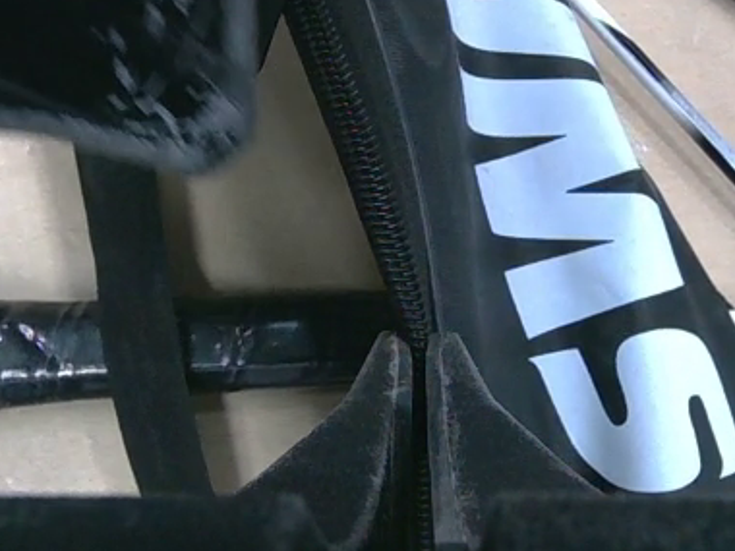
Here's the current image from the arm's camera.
Between the spot at pixel [120, 242] and the spot at pixel [708, 198], the more distant from the lens is the spot at pixel [708, 198].
Looking through the camera, the spot at pixel [523, 316] is about 19.2 cm away.
The camera depth at the spot at pixel [202, 389] is 21.7 cm.
In the comparison between the spot at pixel [264, 248] and the spot at pixel [204, 16], the closer to the camera is the spot at pixel [204, 16].
The depth of the spot at pixel [691, 26] is 27.5 cm.
The actual distance between the spot at pixel [691, 26] and the spot at pixel [523, 316] is close to 14.5 cm.
